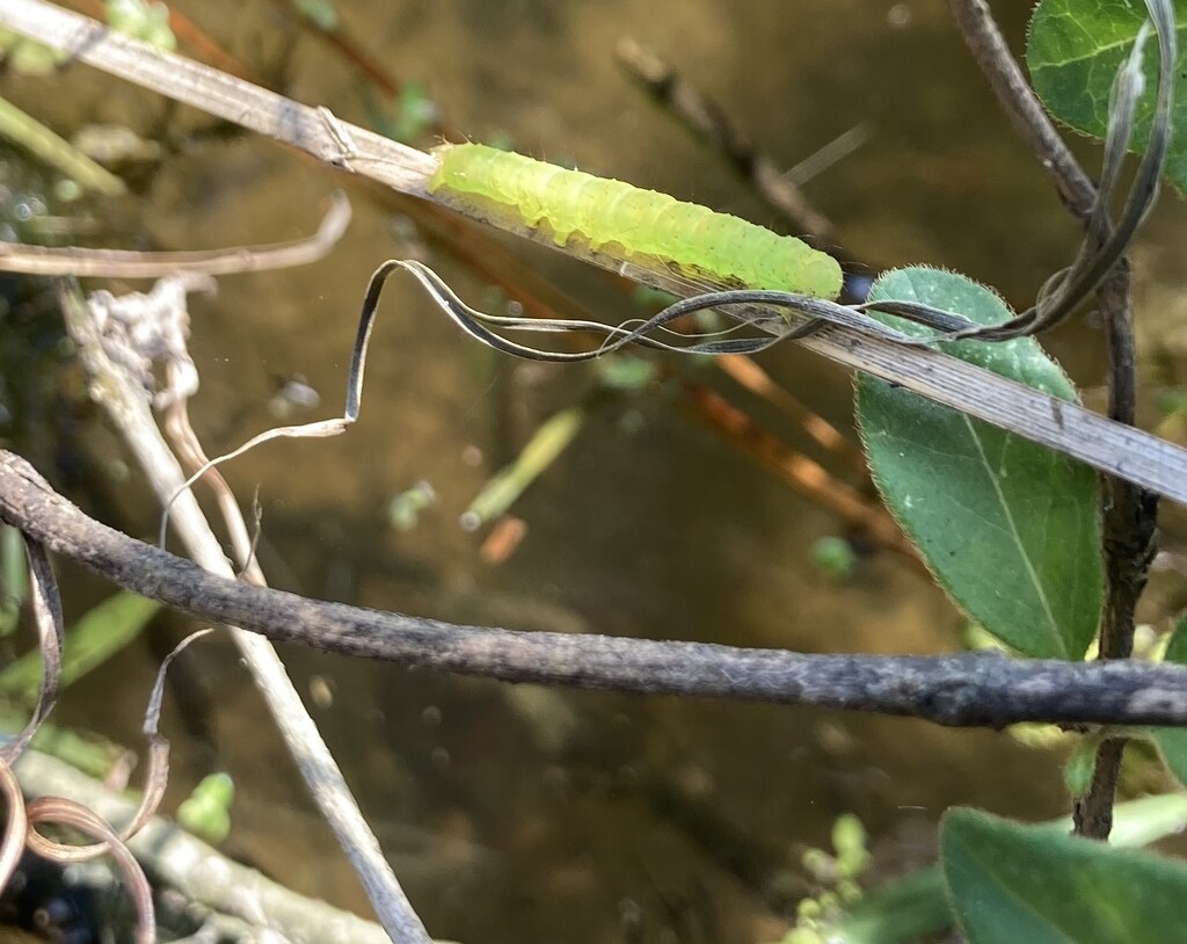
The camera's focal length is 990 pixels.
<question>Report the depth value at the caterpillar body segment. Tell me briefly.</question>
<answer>Maybe 6.8 cm.</answer>
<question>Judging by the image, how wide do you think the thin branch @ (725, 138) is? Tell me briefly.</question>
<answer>0.3 cm wide.</answer>
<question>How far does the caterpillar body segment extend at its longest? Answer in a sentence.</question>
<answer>I make the caterpillar body segment about 2.9 cm.</answer>
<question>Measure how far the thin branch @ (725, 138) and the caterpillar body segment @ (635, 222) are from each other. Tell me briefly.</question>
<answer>Roughly 5.2 cm in a straight line.</answer>
